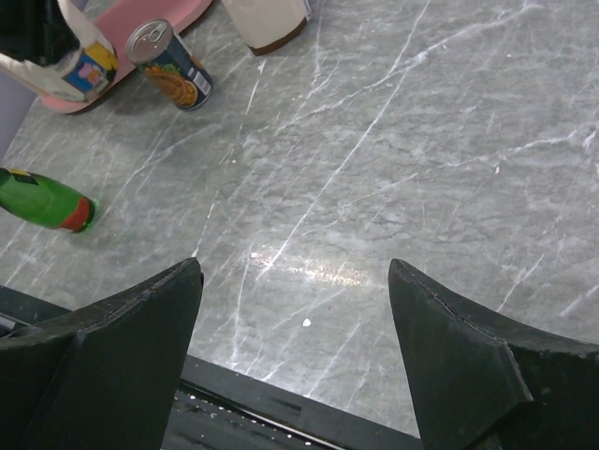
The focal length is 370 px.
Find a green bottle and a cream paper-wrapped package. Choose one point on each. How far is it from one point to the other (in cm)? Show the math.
Green bottle: pixel (34, 197), depth ≈ 48.0 cm
Cream paper-wrapped package: pixel (81, 75), depth ≈ 51.1 cm
Gap across the image ≈ 17.9 cm
Depth gap = 51.1 − 48.0 = 3.1 cm
Straight-line distance = √(gap across the image² + depth gap²) = √(17.9² + 3.1²) = 18.2 cm
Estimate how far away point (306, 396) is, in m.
0.378
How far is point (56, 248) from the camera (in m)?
0.567
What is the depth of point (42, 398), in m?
0.061
